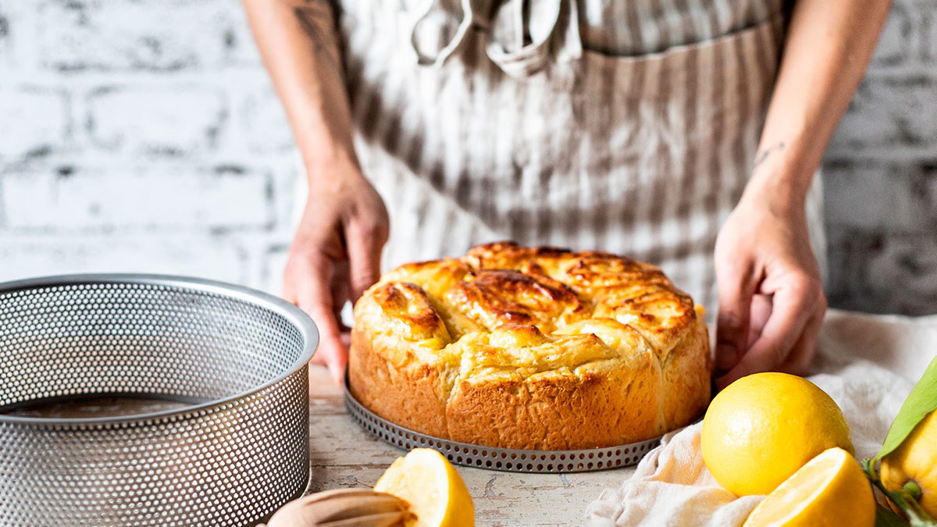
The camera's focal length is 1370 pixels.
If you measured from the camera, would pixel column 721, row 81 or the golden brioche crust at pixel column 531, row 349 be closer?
The golden brioche crust at pixel column 531, row 349

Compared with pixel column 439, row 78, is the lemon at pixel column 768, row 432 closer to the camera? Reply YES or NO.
YES

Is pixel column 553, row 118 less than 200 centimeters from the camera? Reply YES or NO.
YES

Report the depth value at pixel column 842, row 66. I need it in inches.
About 43.1 inches

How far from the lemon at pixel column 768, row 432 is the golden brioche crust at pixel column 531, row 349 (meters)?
About 0.158 meters

